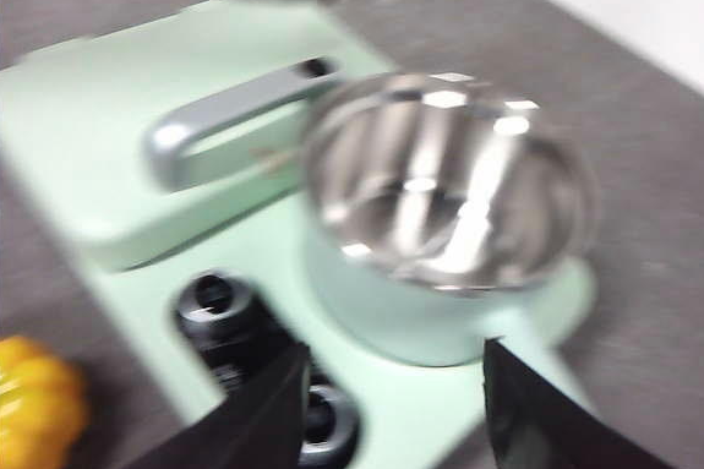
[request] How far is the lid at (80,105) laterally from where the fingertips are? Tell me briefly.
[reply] 195 millimeters to the left to line up with the lid at (80,105).
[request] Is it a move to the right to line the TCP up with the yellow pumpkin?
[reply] No
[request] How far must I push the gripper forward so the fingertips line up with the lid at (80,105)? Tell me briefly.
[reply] The lid at (80,105) is 243 millimeters ahead.
